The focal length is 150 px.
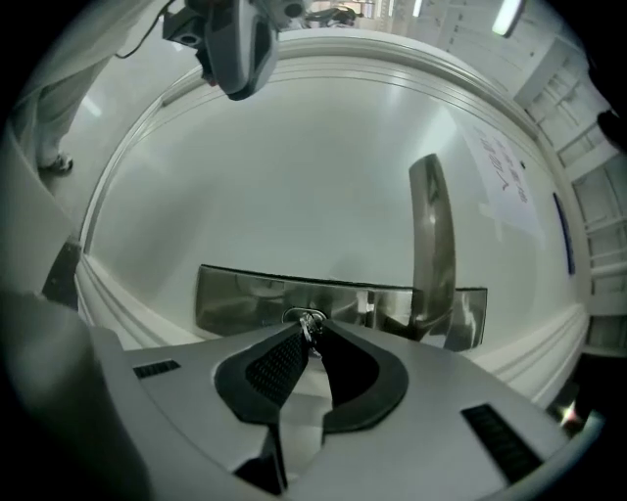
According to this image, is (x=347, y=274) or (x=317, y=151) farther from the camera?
(x=317, y=151)

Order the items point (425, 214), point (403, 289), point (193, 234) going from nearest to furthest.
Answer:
point (425, 214) < point (403, 289) < point (193, 234)

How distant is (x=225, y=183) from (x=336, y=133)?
0.161 meters

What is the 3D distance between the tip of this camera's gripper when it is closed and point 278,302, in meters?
0.031

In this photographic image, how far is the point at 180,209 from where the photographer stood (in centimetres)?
16.4

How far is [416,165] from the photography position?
0.268 feet

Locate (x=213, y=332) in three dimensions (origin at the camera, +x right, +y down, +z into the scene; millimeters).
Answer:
(-105, 85, 121)

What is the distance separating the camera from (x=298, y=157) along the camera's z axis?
6.42 inches

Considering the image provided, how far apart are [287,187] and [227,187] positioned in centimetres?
8.1

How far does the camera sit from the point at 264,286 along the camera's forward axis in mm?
128

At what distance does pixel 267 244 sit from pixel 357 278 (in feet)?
0.302

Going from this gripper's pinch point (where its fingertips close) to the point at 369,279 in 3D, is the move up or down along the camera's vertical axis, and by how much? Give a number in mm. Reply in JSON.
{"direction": "up", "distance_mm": 26}

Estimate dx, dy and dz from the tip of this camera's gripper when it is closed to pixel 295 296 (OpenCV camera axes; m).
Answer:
(-0.011, -0.012, 0.016)

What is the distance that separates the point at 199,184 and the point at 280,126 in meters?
0.145

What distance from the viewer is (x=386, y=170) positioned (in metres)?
0.151

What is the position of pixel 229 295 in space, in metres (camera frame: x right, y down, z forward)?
(-0.084, 0.044, 0.128)

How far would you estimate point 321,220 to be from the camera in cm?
14.4

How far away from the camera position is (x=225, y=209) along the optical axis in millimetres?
156

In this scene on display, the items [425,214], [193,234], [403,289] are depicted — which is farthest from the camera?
[193,234]

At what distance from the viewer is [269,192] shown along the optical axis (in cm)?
15.6

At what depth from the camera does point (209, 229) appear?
15.3cm

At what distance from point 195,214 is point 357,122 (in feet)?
0.845

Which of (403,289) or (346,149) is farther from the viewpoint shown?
(346,149)

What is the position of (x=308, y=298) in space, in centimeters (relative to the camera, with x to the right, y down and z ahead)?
(-0.7, 4.2, 12.1)

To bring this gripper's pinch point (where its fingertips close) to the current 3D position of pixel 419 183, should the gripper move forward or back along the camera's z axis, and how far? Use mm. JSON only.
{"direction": "back", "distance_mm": 27}

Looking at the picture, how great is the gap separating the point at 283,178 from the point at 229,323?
0.538ft

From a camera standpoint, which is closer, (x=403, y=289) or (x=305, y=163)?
(x=403, y=289)
